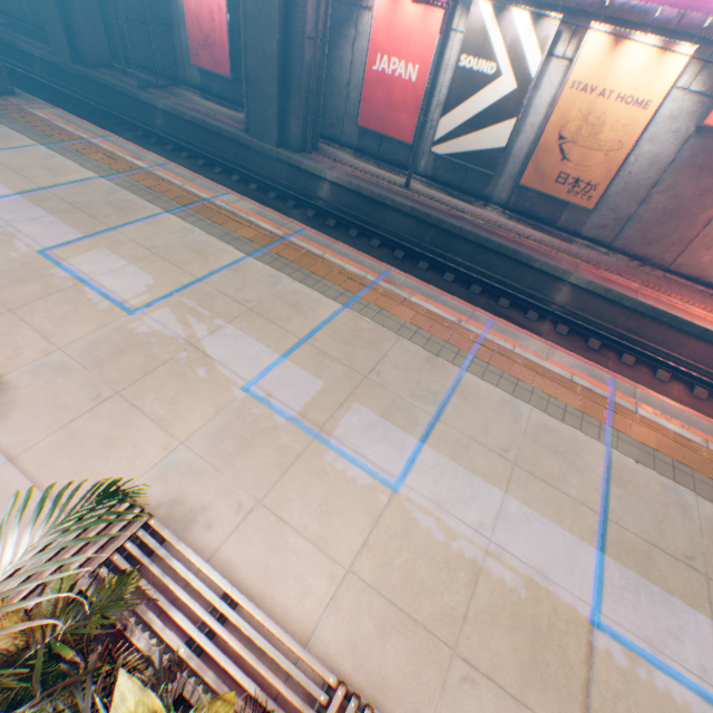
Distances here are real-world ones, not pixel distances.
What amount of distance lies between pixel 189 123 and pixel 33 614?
20250 mm

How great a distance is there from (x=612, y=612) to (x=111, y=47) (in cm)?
3164

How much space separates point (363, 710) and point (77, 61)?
28853 millimetres

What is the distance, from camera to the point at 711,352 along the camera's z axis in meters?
11.0

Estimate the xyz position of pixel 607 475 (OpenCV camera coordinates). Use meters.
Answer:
(4.44, 2.10, 6.30)

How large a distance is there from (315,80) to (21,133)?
10.3m

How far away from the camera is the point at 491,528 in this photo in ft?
17.3

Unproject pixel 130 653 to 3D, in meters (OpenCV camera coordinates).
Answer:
(-1.96, 2.58, 3.10)

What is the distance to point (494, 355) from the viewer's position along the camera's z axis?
319 inches

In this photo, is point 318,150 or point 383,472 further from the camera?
point 318,150

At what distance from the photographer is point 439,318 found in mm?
8727

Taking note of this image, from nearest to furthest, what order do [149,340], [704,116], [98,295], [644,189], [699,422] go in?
[149,340]
[98,295]
[699,422]
[704,116]
[644,189]

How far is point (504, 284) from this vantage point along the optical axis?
12.9 m

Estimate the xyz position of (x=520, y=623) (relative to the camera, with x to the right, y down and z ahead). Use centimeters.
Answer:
(207, 336, 449)

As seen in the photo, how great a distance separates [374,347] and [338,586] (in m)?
4.45

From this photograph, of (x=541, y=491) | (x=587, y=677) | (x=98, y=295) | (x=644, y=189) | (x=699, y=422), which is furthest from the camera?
(x=644, y=189)

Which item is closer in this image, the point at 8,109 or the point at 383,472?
the point at 383,472

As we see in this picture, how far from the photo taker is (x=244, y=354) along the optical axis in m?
6.82

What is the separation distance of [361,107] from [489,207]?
6600 millimetres

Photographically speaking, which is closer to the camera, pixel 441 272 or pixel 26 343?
pixel 26 343

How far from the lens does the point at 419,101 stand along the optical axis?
13.3 metres

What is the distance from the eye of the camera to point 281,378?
21.6ft

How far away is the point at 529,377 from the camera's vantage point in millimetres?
7801
